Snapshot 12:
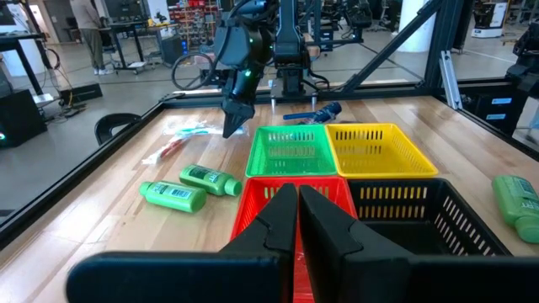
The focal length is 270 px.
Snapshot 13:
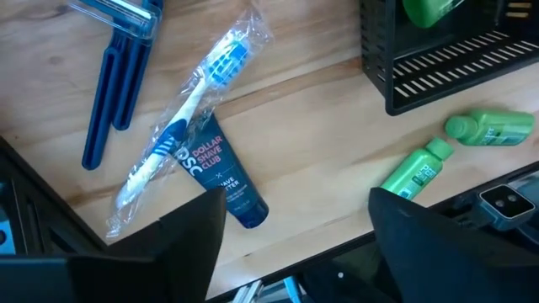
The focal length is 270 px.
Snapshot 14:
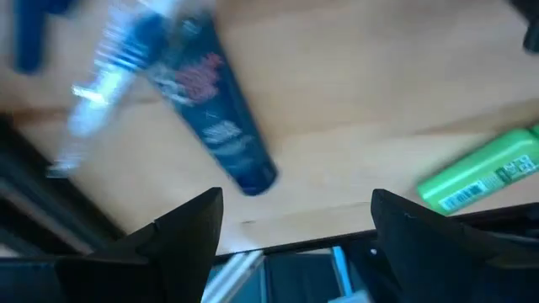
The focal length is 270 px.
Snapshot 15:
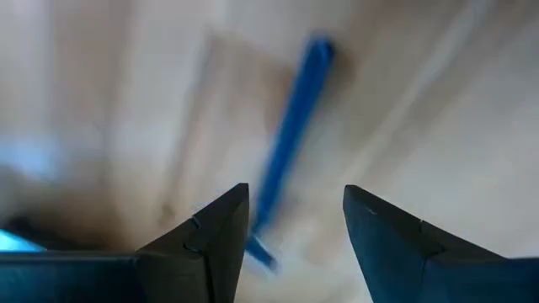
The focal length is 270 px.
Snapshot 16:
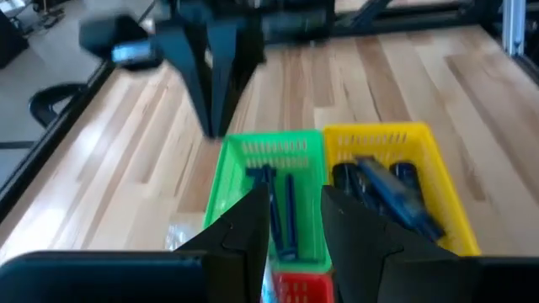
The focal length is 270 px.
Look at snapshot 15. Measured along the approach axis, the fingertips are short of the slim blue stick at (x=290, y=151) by 1.4 inches.
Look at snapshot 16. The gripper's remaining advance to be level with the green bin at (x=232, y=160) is 8.1 inches.
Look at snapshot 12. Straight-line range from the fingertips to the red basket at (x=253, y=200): 8.3 inches.
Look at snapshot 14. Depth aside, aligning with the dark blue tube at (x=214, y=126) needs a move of 1.7 inches to the left and 0.7 inches up.
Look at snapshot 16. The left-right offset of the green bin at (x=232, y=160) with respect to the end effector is 2.3 inches to the left.
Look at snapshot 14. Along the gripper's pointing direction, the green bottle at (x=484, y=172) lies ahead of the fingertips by 3.2 inches.
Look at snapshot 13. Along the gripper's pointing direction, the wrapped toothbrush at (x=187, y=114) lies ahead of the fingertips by 3.6 inches.
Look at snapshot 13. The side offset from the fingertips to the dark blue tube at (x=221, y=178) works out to 2.0 inches to the left.
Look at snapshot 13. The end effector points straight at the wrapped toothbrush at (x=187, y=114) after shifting 2.7 inches to the left and 0.6 inches up.
